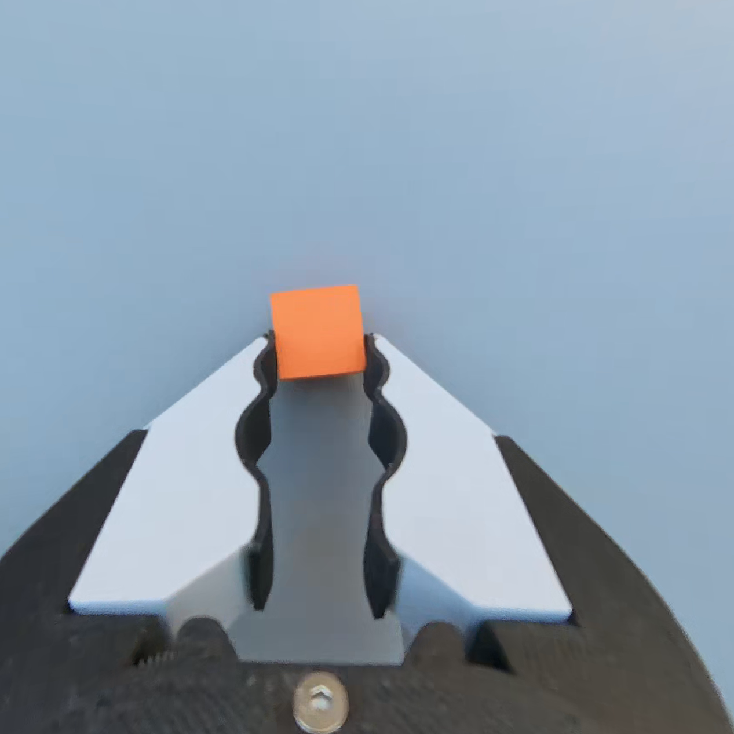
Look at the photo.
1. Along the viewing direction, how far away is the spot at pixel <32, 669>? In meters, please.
0.051 meters.
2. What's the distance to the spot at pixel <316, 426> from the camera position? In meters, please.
0.162 meters.
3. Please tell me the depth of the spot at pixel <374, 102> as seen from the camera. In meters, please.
0.175 meters.
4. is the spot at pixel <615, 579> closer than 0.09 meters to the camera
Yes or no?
Yes.
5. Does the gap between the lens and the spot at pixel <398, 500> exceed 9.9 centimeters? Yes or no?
No.
